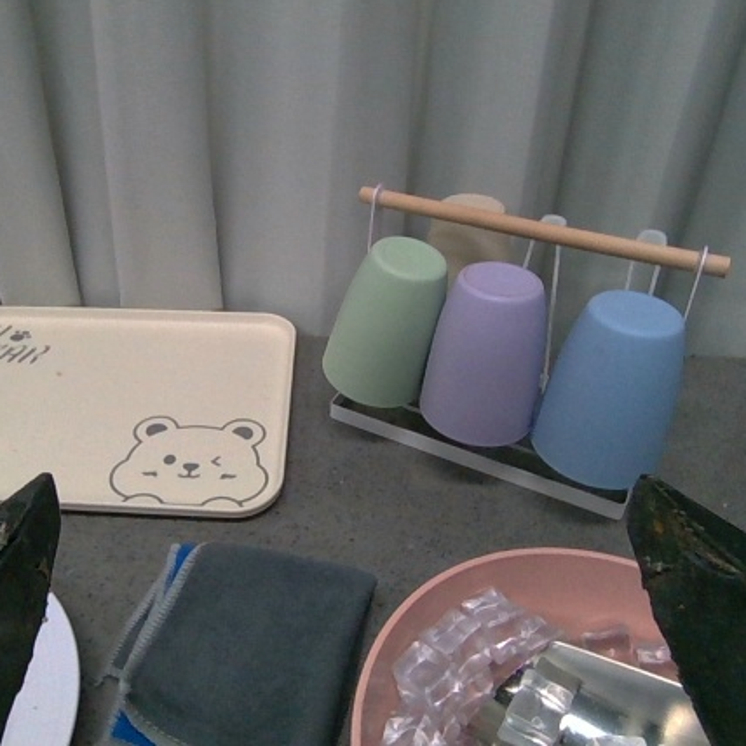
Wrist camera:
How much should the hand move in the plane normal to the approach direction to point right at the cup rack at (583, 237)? right 20.0 cm, down 10.7 cm
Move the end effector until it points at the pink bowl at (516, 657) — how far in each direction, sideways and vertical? right 9.6 cm, down 19.7 cm
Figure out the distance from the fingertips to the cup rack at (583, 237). about 42.8 cm
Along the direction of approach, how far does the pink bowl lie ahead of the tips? about 11.1 cm
